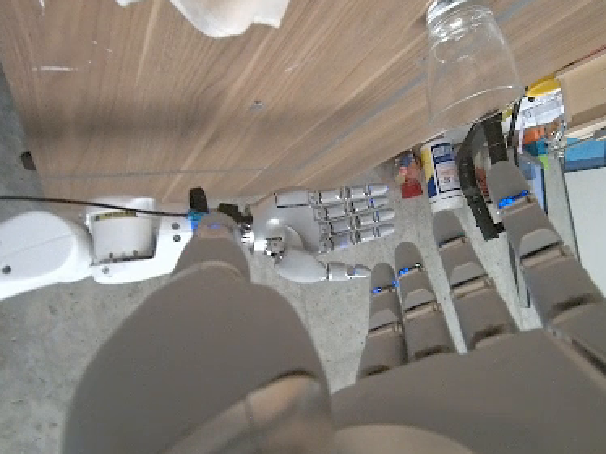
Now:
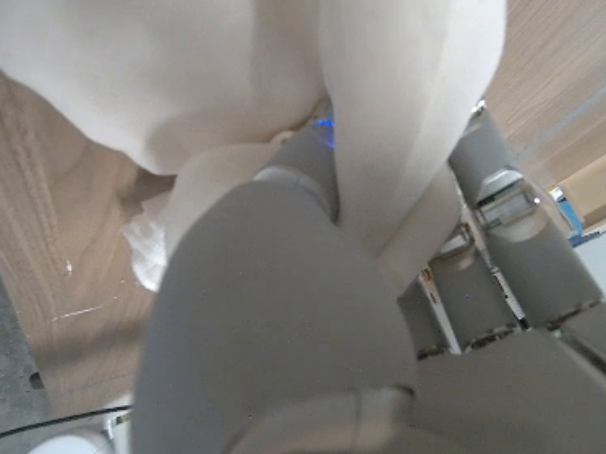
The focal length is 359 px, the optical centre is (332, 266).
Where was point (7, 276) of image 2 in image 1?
out of view
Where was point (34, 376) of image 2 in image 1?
[25, 156]
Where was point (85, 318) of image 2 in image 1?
[63, 80]
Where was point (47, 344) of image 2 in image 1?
[31, 104]
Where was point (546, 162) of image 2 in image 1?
[543, 33]
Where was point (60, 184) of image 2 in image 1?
out of view
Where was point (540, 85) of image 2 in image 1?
out of view
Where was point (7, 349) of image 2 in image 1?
[0, 135]
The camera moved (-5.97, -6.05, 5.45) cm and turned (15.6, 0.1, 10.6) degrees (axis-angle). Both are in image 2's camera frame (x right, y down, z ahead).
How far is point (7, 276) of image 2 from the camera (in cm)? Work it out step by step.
Match in image 1: out of view, so can't triangulate
Depth by eye ≈ 22.4 cm
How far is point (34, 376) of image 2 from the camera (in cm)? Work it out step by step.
Match in image 1: (25, 156)
Lens distortion: small, but non-square pixels can throw off triangulation
Depth by eye ≈ 52.4 cm
